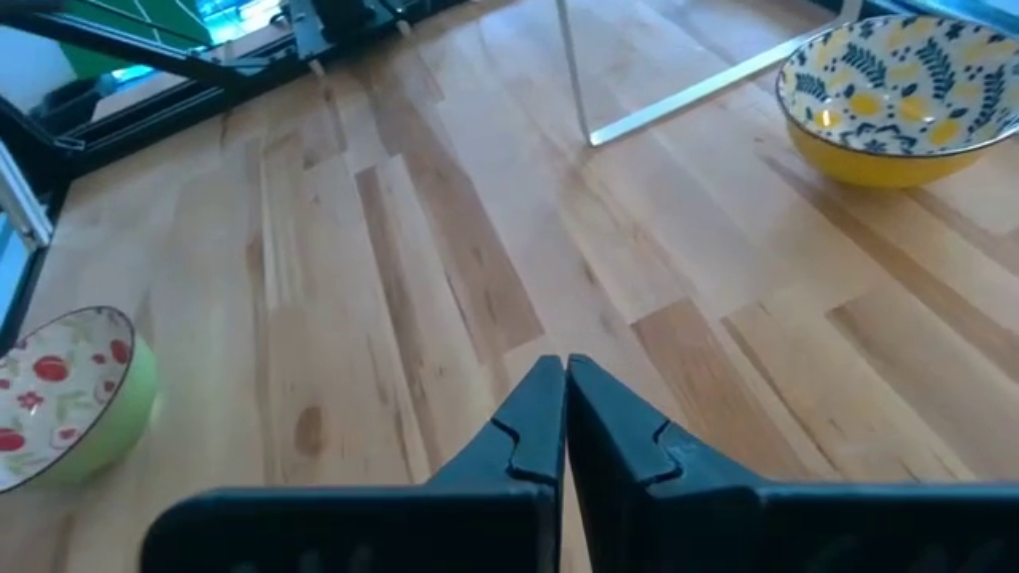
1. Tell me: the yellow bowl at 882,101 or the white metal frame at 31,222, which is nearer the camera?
The yellow bowl
